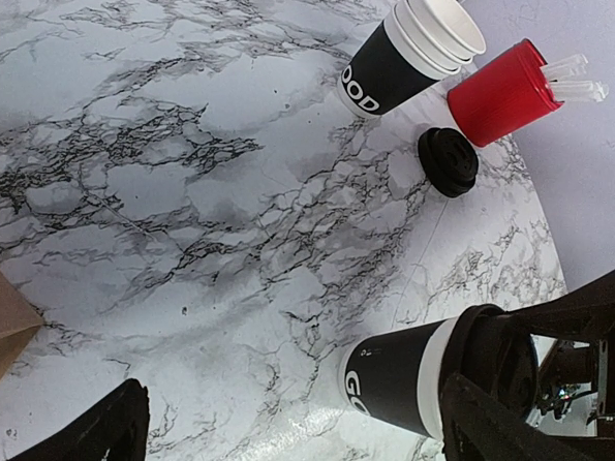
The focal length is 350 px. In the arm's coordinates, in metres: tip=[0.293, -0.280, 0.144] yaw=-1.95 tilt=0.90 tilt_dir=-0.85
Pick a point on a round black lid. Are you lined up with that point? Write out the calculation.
Round black lid: at (448, 158)
Where the gripper would land if lowered vertically: (191, 366)
Gap right in the image ≈ 0.262 m
Gap up in the image ≈ 0.204 m
Image right, in the arm's axes = (cos(yaw), sin(yaw)) = (cos(-1.95), sin(-1.95)) = (-0.370, -0.929)
Image up, in the arm's axes = (-sin(yaw), cos(yaw)) = (0.929, -0.370)
Move = gap right * image right + gap up * image up = 0.262 * (-0.370, -0.929) + 0.204 * (0.929, -0.370) = (0.093, -0.319) m
Goal = tip + move = (0.293, -0.280) + (0.093, -0.319) = (0.386, -0.599) m
Distance to move = sqrt(0.093^2 + (-0.319)^2) = 0.332 m
Lined up (within 0.02 m)? 0.332 >= 0.02, so no
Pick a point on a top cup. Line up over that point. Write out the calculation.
Top cup: at (462, 44)
Where the gripper would land if lowered vertically: (191, 366)
Gap right in the image ≈ 0.155 m
Gap up in the image ≈ 0.227 m
Image right, in the arm's axes = (cos(yaw), sin(yaw)) = (cos(-1.95), sin(-1.95)) = (-0.370, -0.929)
Image up, in the arm's axes = (-sin(yaw), cos(yaw)) = (0.929, -0.370)
Move = gap right * image right + gap up * image up = 0.155 * (-0.370, -0.929) + 0.227 * (0.929, -0.370) = (0.154, -0.228) m
Goal = tip + move = (0.293, -0.280) + (0.154, -0.228) = (0.447, -0.508) m
Distance to move = sqrt(0.154^2 + (-0.228)^2) = 0.275 m
Lined up before moving (within 0.02 m)? 0.275 >= 0.02, so no
